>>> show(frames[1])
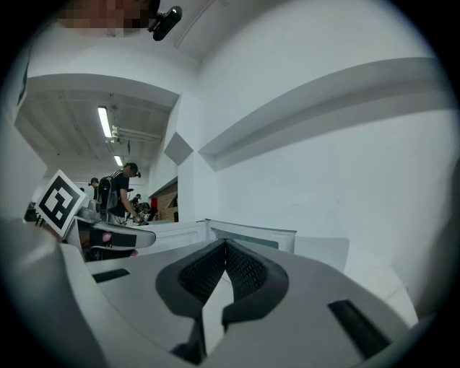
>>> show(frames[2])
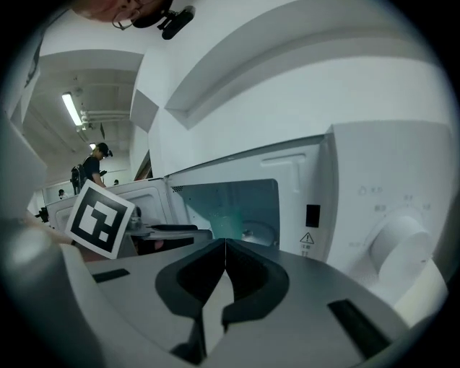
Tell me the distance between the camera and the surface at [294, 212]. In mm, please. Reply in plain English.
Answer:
The depth of the surface at [294, 212] is 92 mm.
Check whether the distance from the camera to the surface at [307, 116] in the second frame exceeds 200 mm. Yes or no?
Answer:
yes
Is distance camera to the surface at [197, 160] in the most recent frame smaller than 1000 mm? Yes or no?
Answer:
yes
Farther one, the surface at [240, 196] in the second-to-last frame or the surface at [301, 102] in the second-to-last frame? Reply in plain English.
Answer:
Between the surface at [240, 196] in the second-to-last frame and the surface at [301, 102] in the second-to-last frame, the one lying at greater depth is the surface at [240, 196] in the second-to-last frame.
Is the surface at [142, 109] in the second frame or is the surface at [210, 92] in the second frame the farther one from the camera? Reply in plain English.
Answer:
Seen from the camera, of the surface at [142, 109] in the second frame and the surface at [210, 92] in the second frame the further one is the surface at [142, 109] in the second frame.
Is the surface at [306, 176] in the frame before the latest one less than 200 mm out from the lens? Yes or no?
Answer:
no
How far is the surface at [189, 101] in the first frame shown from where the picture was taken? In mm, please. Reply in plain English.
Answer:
The z-distance from the camera to the surface at [189, 101] in the first frame shown is 808 mm.
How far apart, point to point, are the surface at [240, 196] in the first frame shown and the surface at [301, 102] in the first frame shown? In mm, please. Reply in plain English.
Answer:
As the crow flies, the surface at [240, 196] in the first frame shown to the surface at [301, 102] in the first frame shown is 584 mm.
